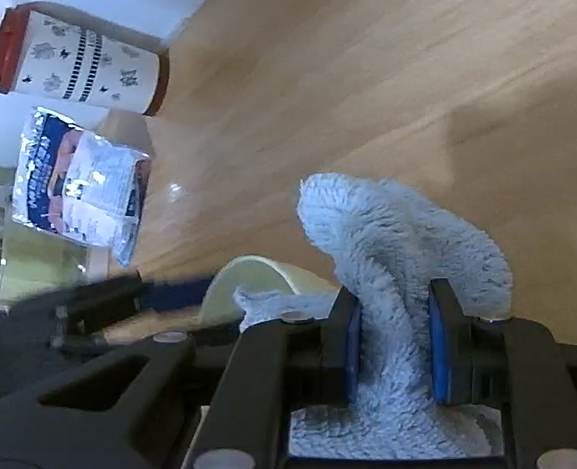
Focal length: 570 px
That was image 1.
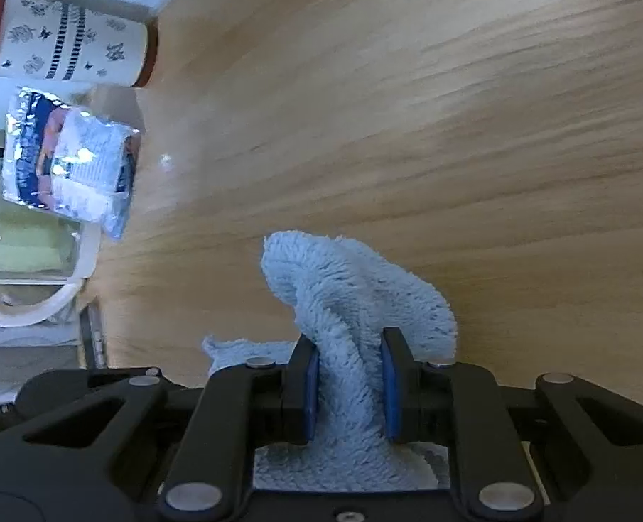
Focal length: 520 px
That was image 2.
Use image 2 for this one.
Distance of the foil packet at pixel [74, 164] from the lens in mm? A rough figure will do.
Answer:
475 millimeters
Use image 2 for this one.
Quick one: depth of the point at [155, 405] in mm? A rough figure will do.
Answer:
82 millimeters
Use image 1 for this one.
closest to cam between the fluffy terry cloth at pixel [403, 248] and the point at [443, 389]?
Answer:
the point at [443, 389]
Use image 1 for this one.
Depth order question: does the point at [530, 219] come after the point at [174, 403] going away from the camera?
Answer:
yes
